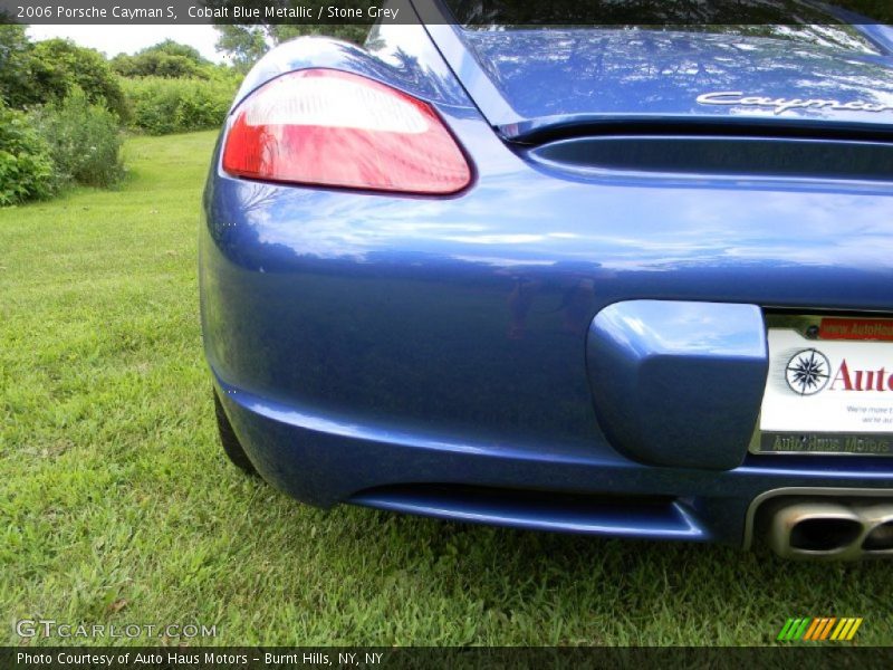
estimated depth of the red taillight lens at <344, 136>:
105.1 centimetres
viewer distance to the chrome exhaust pipe at <816, 530>:
105.7 centimetres
nearer to lens (pixel <49, 493> / pixel <755, 350>):
pixel <755, 350>
camera depth of pixel <482, 248>:
98.2 centimetres
pixel <122, 528> depth estimate:
137.7 centimetres
